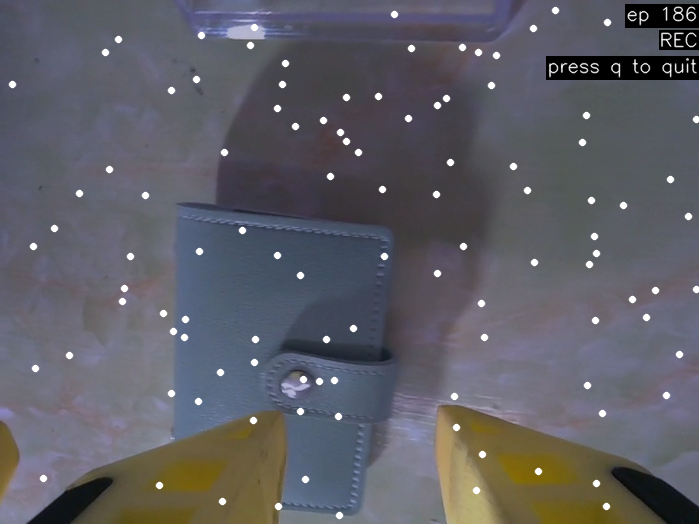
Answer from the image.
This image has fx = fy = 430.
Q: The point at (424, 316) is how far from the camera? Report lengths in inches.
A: Close to 5.9 inches.
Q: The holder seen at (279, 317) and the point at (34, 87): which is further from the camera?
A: The point at (34, 87) lies farther out.
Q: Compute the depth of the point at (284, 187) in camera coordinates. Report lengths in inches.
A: I'd say 5.9 inches.
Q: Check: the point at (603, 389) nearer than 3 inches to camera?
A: No.
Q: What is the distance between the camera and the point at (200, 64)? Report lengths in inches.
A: It's roughly 5.8 inches from the lens.
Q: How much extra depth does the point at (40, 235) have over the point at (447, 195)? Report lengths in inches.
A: Depth difference is 1.2 inches.
